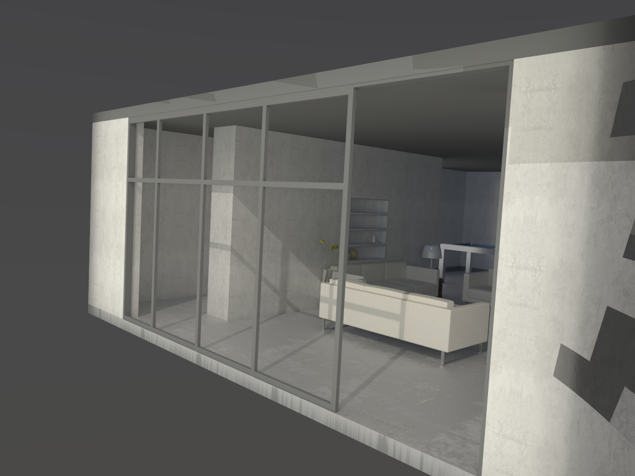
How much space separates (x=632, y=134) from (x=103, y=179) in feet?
20.7

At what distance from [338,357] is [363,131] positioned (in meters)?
3.46

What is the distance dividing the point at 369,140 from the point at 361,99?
125 inches

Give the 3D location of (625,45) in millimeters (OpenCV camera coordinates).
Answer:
(1534, -959, 2740)

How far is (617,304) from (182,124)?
225 inches

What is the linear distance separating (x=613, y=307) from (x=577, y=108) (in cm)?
105

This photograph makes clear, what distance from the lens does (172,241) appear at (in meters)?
8.26

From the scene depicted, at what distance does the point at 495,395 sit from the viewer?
10.7ft

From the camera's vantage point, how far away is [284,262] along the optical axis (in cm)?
769

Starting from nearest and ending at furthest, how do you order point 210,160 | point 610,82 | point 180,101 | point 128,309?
point 610,82 → point 180,101 → point 128,309 → point 210,160

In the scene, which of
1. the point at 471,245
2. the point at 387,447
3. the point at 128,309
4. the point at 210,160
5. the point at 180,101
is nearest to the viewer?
the point at 387,447

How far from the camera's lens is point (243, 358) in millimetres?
5515

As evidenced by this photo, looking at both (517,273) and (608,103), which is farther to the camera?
(517,273)

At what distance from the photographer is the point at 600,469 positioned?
2.85 m

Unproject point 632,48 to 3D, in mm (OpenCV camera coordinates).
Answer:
(1556, -940, 2718)

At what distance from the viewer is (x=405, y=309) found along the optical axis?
19.5ft

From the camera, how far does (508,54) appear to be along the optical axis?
3183 mm

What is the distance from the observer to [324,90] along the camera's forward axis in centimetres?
428

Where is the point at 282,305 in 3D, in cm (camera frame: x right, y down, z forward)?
(-49, 95, 773)

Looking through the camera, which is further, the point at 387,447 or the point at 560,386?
the point at 387,447

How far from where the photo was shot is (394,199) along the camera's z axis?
9255 millimetres

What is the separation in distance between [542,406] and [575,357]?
0.36 m

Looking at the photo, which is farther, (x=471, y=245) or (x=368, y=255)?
(x=471, y=245)
